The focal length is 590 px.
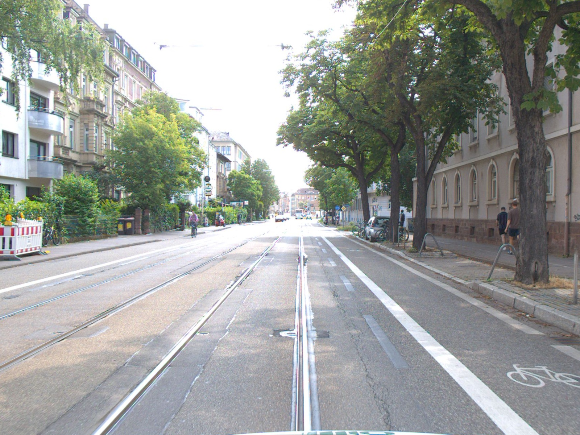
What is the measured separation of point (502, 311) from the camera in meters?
9.80

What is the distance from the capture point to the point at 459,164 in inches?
1287

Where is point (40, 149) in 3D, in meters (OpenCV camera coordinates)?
(-16.36, -4.26, 39.20)

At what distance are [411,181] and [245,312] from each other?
49.5m

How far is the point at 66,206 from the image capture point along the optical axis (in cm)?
3031

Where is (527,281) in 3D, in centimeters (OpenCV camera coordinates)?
(483, 124, 1170)

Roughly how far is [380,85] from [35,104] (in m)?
25.5

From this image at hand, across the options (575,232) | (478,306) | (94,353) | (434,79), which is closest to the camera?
(94,353)

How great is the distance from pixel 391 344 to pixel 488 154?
74.4 ft

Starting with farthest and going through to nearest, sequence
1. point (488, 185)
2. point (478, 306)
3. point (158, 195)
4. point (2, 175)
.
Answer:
point (158, 195) → point (2, 175) → point (488, 185) → point (478, 306)

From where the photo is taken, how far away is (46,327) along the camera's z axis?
8.21m

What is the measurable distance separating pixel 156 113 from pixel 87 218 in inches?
666

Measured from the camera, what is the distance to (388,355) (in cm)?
644

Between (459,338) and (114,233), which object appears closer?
(459,338)

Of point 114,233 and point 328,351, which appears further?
point 114,233

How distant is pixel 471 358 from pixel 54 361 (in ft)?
14.8

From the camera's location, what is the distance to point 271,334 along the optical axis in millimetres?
7667

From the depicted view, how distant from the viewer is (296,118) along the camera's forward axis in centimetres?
4199

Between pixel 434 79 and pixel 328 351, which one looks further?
pixel 434 79

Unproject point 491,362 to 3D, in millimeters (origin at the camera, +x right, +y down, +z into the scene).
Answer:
(2193, 1506, 6277)

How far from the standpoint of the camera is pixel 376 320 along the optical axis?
8.58 metres

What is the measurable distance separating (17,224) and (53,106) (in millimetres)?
23833

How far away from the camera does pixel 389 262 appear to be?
756 inches
